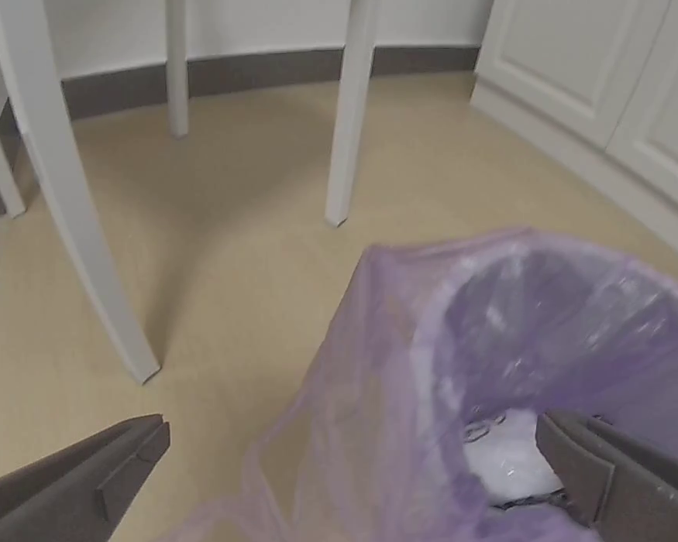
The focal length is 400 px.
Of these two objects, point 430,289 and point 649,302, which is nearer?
point 430,289

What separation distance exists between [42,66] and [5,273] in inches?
16.00

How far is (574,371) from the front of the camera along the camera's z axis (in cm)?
26.4

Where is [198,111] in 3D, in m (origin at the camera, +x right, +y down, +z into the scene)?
(-0.299, -0.331, 0.779)

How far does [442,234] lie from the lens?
606mm

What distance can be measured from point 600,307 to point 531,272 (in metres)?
0.06

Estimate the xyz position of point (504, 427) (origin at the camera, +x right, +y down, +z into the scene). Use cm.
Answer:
(12.0, 11.7, 27.7)

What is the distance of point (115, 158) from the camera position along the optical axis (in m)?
0.63

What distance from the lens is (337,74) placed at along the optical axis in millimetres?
960

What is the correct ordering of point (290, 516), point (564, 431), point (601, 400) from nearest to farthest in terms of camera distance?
point (564, 431)
point (601, 400)
point (290, 516)

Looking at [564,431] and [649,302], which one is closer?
[564,431]

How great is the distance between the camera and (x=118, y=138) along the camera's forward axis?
0.68 meters

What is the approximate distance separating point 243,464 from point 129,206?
0.41 meters

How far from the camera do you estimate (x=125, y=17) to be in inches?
24.43

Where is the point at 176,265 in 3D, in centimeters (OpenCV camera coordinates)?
(-20.6, -0.5, 49.0)

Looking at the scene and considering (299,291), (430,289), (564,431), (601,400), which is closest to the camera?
(564,431)

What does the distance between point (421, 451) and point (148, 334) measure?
36.8 cm

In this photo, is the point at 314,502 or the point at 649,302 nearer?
the point at 649,302

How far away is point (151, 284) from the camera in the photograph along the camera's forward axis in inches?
18.20

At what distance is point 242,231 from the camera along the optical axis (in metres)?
0.55

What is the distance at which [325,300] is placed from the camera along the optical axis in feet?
1.59

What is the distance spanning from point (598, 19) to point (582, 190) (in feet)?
1.15

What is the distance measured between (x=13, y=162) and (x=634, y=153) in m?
1.16
